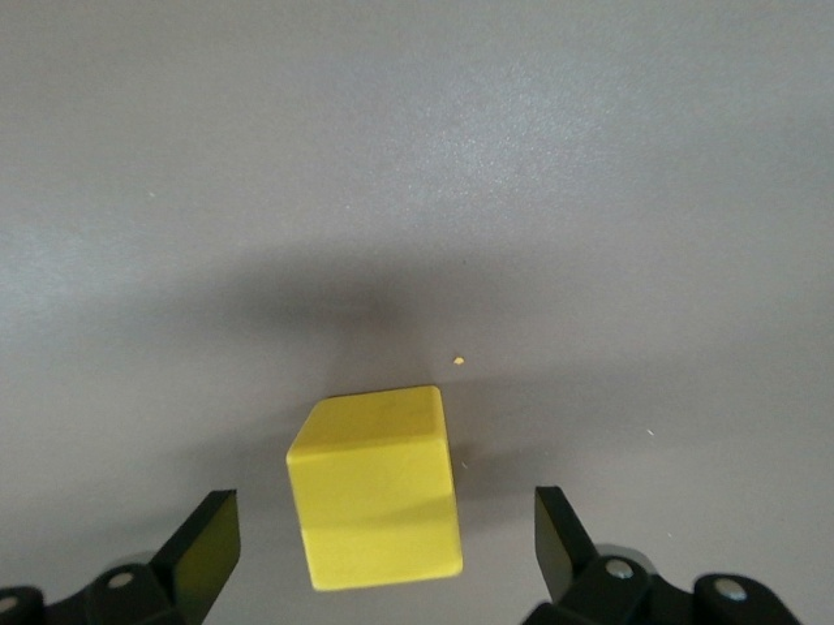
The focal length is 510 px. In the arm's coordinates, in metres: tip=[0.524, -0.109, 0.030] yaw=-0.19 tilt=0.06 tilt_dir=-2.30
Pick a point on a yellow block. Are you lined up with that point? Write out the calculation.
Yellow block: at (369, 468)
Going straight down, the gripper lands at: (386, 497)
Error right in the picture: about -0.004 m
Error up in the picture: about 0.011 m
Picture right, in the arm's axes = (cos(yaw), sin(yaw)) = (cos(-0.19), sin(-0.19)) = (0.982, -0.189)
Picture up, in the arm's axes = (-sin(yaw), cos(yaw)) = (0.189, 0.982)
Move = error right * picture right + error up * picture up = -0.004 * (0.982, -0.189) + 0.011 * (0.189, 0.982) = (-0.002, 0.012) m
New position = tip + move = (0.524, -0.109) + (-0.002, 0.012) = (0.522, -0.097) m
Length of the move = sqrt((-0.002)^2 + 0.012^2) = 0.012 m
Lined up (within 0.02 m)? 0.012 < 0.02, so yes
